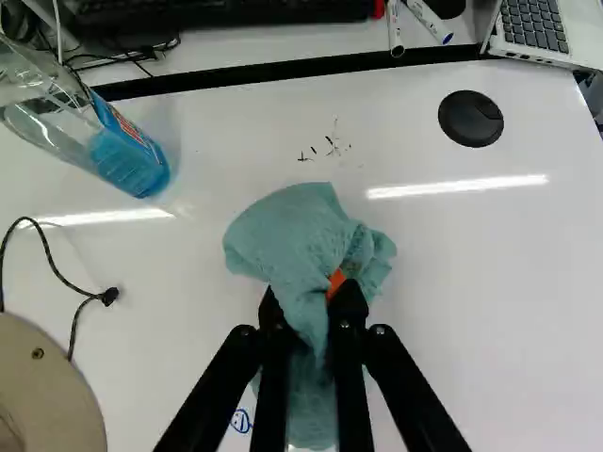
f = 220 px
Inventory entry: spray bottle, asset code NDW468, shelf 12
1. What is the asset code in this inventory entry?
NDW468
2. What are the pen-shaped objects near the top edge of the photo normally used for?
Writing or drawing
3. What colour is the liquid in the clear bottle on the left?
Blue
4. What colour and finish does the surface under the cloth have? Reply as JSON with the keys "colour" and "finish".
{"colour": "white", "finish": "glossy"}
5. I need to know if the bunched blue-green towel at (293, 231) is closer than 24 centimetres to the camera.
yes
